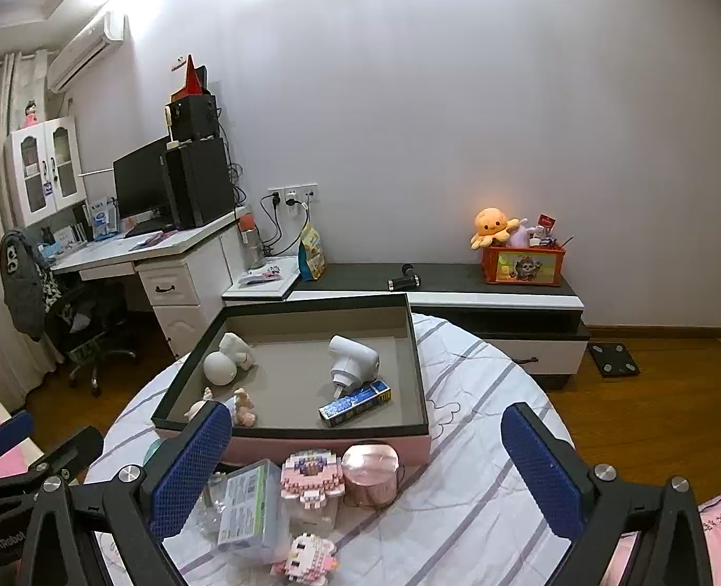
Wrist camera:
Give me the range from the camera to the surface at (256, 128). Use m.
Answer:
Approximately 1.301 metres.
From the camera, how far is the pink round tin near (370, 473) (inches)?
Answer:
8.6 inches or so.
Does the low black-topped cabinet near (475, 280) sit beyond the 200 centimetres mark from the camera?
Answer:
no
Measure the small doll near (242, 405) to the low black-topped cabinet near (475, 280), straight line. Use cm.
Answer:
It comes to 111.7 centimetres.
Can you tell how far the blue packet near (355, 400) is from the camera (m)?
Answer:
0.326 metres from the camera.
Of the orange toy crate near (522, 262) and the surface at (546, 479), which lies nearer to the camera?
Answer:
The surface at (546, 479), by the look of it.
